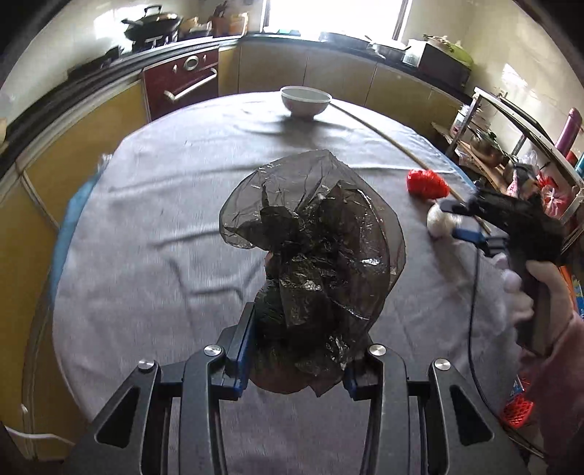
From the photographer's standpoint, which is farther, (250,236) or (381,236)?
(250,236)

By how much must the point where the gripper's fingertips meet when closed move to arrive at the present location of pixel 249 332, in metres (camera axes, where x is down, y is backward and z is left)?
(0.000, 0.040, 0.018)

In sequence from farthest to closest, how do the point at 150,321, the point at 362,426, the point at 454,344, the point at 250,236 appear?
the point at 454,344 → the point at 150,321 → the point at 362,426 → the point at 250,236

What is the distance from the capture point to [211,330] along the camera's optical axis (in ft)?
0.594

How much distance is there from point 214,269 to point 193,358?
0.493 feet

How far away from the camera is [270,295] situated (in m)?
0.102

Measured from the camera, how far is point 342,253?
9.3 cm

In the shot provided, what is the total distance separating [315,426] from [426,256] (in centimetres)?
24.4

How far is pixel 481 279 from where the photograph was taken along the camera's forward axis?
254 millimetres

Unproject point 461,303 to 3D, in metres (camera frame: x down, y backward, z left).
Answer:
(0.069, -0.227, -0.223)

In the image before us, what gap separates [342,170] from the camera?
0.339ft

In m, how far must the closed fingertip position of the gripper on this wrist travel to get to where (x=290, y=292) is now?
0.043

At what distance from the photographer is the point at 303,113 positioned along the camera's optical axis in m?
0.426

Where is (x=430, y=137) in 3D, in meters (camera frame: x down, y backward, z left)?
(-0.834, -1.267, -1.024)

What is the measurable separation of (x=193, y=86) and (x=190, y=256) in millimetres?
803

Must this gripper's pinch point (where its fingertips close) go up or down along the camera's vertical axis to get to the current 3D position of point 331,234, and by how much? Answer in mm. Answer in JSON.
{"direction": "up", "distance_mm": 42}

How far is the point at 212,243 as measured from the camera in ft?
0.760

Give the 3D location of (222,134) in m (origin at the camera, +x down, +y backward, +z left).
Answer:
(-0.218, -0.365, 0.128)

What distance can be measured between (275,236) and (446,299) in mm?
246

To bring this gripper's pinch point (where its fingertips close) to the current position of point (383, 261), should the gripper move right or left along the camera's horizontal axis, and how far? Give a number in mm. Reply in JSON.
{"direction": "right", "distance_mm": 37}

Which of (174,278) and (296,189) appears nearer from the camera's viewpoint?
(296,189)

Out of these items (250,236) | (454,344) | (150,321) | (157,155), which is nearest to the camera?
(250,236)

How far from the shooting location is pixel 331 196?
0.098 metres

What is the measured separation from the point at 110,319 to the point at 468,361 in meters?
0.403

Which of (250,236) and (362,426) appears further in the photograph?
(362,426)

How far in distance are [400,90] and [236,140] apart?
1.373 meters

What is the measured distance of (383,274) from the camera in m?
0.084
